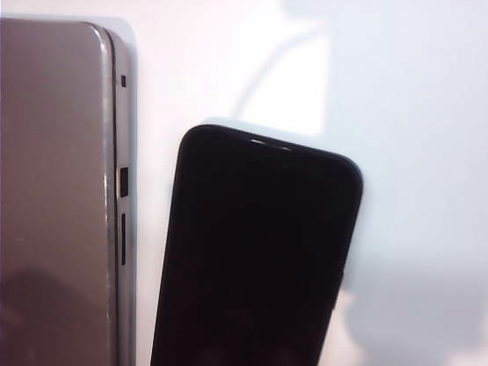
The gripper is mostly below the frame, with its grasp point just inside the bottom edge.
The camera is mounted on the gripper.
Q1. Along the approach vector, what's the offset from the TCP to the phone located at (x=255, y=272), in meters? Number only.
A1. 0.077

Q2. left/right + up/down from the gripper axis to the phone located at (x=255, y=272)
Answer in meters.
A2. 0.007 to the left, 0.037 down

